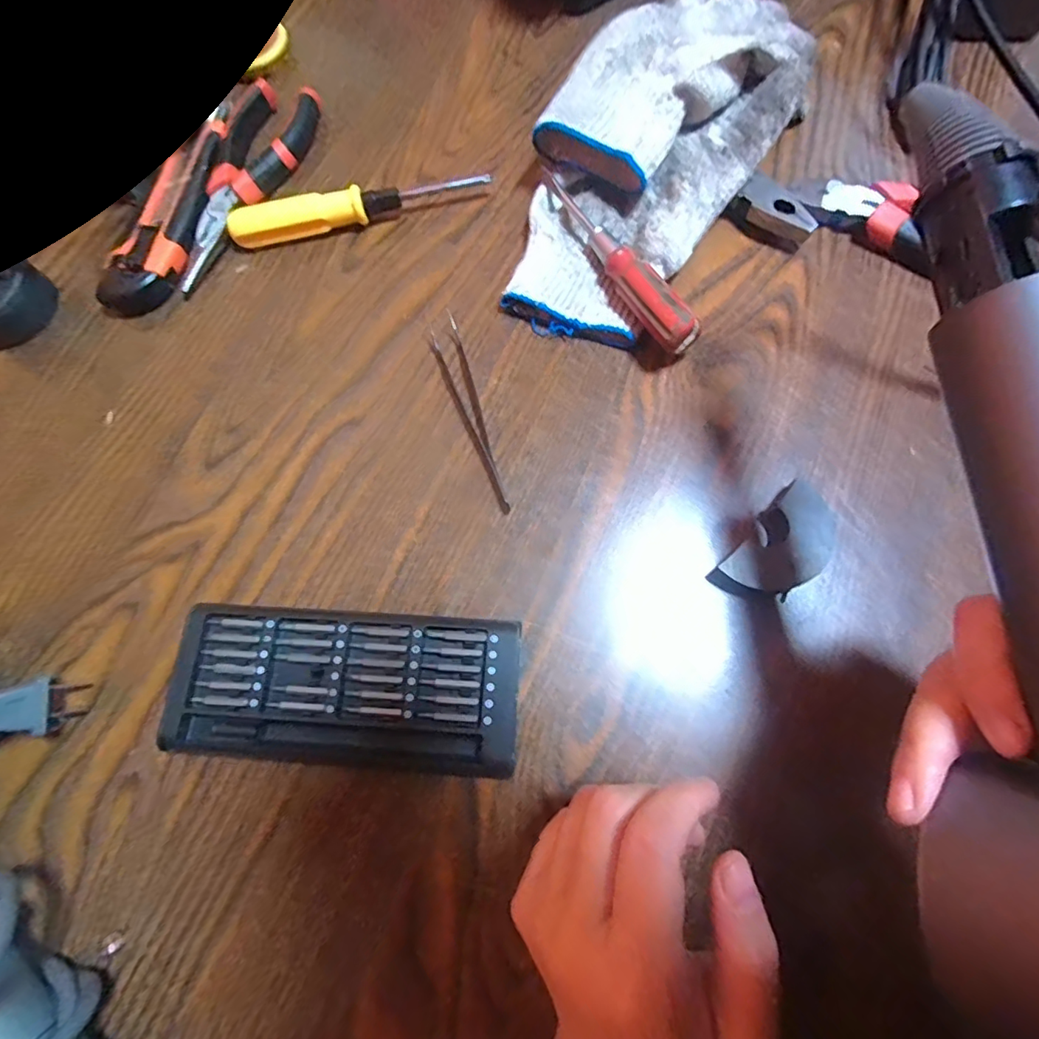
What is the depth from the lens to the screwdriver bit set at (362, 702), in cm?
23.9
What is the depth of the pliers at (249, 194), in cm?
32.9
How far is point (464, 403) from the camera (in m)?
0.28
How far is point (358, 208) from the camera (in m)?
0.31
